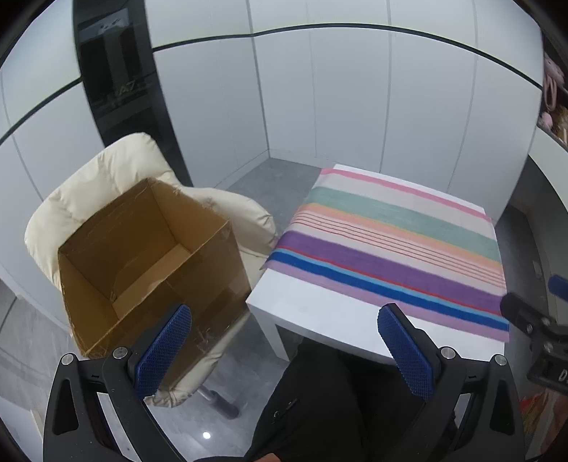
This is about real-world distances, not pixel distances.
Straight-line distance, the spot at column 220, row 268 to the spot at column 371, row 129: 125.3 centimeters.
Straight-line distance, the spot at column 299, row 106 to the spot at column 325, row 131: 25.4 centimeters.
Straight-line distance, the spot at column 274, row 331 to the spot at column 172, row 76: 120.3 centimeters.
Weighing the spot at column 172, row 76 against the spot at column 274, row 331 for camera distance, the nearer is the spot at column 274, row 331.
